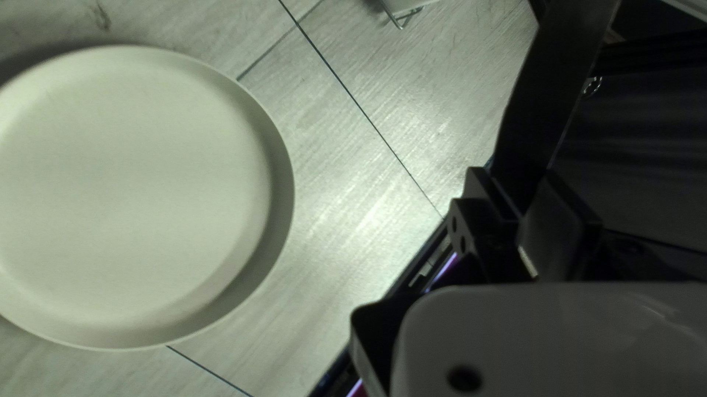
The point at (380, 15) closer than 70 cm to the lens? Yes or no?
yes
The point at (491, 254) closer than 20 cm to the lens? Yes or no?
yes
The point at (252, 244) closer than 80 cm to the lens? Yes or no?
yes
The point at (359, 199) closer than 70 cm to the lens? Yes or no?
yes
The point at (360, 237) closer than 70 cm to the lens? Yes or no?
yes
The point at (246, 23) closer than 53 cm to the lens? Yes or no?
yes
